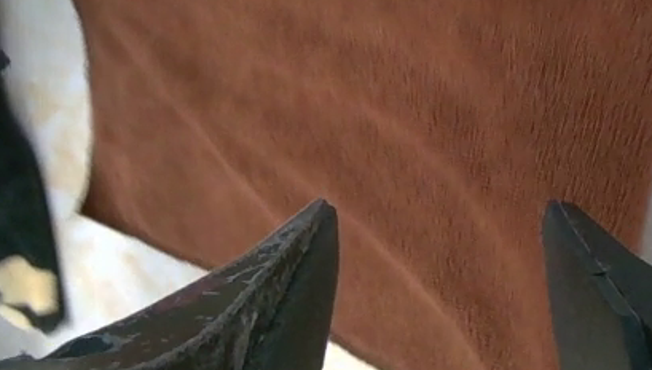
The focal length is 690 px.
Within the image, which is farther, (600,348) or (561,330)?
(561,330)

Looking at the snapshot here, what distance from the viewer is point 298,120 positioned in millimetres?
264

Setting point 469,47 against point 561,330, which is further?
point 469,47

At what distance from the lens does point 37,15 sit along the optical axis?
430mm

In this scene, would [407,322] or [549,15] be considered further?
[407,322]

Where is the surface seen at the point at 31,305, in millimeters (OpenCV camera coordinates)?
(-180, 73, 483)

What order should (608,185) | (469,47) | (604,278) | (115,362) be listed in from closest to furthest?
1. (115,362)
2. (604,278)
3. (608,185)
4. (469,47)

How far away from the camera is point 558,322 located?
0.12 meters

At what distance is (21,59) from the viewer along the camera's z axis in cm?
46.1

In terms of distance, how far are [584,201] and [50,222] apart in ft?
1.23

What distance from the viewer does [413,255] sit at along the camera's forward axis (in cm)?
23.4

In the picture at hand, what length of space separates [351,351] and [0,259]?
0.29 meters

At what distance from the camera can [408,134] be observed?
0.734 ft

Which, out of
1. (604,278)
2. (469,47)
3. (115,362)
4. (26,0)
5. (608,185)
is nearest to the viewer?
(115,362)

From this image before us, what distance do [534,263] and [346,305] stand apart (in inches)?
3.53

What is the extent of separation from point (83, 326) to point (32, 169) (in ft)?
0.33

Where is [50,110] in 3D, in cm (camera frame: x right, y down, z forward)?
(-15.9, -4.5, 44.3)

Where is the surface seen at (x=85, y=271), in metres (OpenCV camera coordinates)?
(-0.138, 0.049, 0.447)

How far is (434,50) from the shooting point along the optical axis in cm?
20.9

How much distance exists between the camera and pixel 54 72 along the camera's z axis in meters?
0.43

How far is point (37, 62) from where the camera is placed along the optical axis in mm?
443

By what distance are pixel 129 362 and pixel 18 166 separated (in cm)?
42.6
